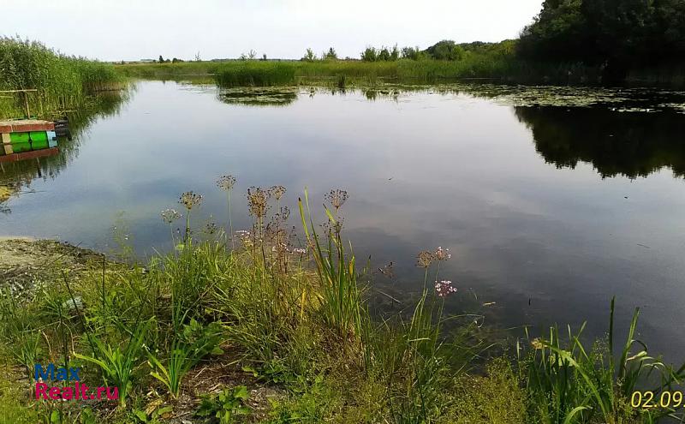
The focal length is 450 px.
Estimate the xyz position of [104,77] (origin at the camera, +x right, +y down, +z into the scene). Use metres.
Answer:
(-13.70, -7.75, 26.14)

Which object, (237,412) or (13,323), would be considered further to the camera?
(13,323)

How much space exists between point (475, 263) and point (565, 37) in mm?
33558

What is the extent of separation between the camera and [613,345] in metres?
3.38

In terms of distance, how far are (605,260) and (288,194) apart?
15.1ft

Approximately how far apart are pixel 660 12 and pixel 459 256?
98.0 ft

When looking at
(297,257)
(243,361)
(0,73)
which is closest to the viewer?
(243,361)

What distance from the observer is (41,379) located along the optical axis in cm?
245

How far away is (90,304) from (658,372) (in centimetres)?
386

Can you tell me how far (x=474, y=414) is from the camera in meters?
2.12

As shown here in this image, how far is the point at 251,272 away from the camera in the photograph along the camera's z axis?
3172mm

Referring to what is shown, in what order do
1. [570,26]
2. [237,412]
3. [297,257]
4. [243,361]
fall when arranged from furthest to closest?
[570,26]
[297,257]
[243,361]
[237,412]

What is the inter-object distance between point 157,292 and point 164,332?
403 millimetres

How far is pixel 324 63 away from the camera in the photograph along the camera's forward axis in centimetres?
3844

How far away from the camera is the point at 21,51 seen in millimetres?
14945

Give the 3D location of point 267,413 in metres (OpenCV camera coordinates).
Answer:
(-0.38, 1.02, 2.29)

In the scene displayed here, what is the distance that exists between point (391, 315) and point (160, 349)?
6.05 feet

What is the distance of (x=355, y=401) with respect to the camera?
7.82 ft

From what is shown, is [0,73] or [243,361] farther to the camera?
[0,73]

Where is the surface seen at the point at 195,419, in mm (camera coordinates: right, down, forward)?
(-730, 1030, 2254)

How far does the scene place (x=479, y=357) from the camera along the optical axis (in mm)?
3299

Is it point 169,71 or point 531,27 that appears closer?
point 531,27

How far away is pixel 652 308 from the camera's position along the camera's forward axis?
391 cm
